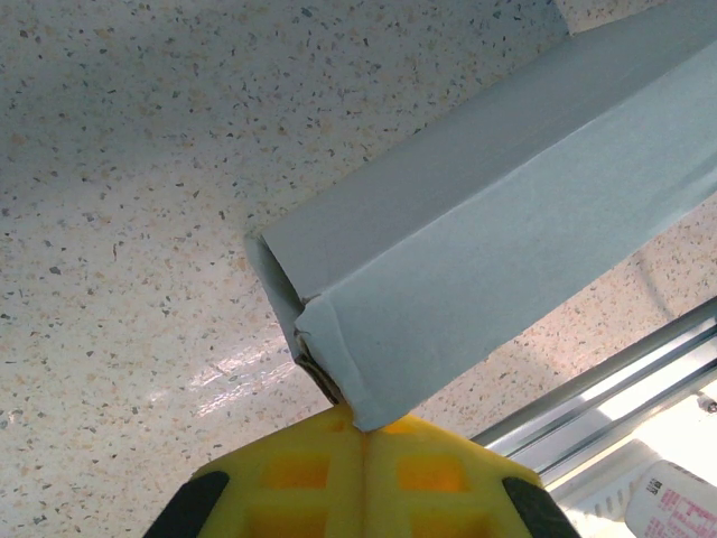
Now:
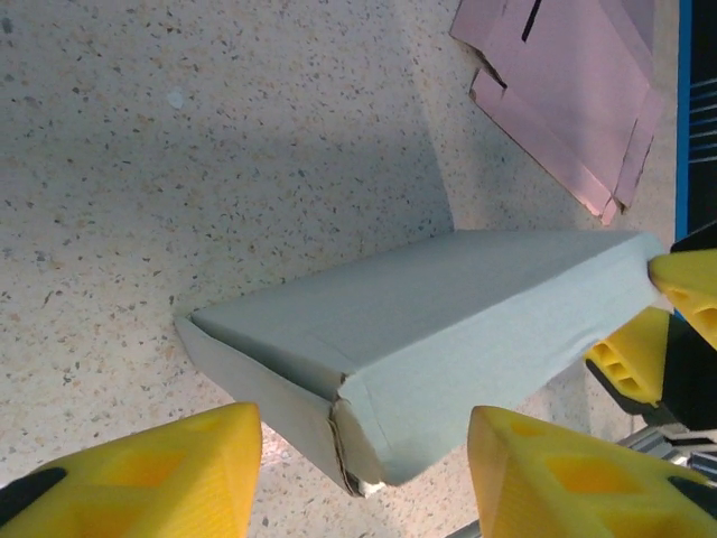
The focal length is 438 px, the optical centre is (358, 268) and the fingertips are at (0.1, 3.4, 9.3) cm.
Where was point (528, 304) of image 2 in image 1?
[613, 128]
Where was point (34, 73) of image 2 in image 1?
out of view
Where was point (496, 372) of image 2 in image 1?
[550, 246]
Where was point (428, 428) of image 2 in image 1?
[424, 349]
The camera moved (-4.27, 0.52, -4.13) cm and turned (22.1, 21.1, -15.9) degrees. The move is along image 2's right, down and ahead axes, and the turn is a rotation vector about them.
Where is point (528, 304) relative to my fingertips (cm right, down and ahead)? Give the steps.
In image 1: (613, 128)
Lens distortion: small
Corrected for the turn = (613, 128) rotated by (-22.1, -21.1, 15.9) degrees = (428, 351)
Shift in x = 428 − 528 = -100 px
Pixels from centre = 428 − 358 = 70 px
Depth = (focal length × move right − pixels from centre × move ahead) / shift = (438 × (-4.27) − 70 × (-4.13)) / (-100) = (-1870.26 − (-289.1)) / (-100) = -1581.16 / (-100) = 15.8 cm
Right of the camera = (x − centre x) × depth / focal length = (528 − 358) × 15.8 / 438 = 6.1 cm
Down from the camera = (y − centre y) × depth / focal length = (304 − 268) × 15.8 / 438 = 1.3 cm
Offset = (right, down, depth) − fingertips = (6.1, 1.3, 15.8) − (0.1, 3.4, 9.3) = (6.0, -2.1, 6.5) cm
If I closed now, would that point be between the fingertips? no
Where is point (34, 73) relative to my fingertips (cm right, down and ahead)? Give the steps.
In image 1: out of view, so can't triangulate
Depth ≈ 17.2 cm
Right of the camera ≈ -12.9 cm
Down from the camera ≈ -7.8 cm
Offset = (right, down, depth) − fingertips = (-12.9, -7.8, 17.2) − (0.1, 3.4, 9.3) = (-13.0, -11.2, 7.9) cm
If I closed now, would that point be between the fingertips? no
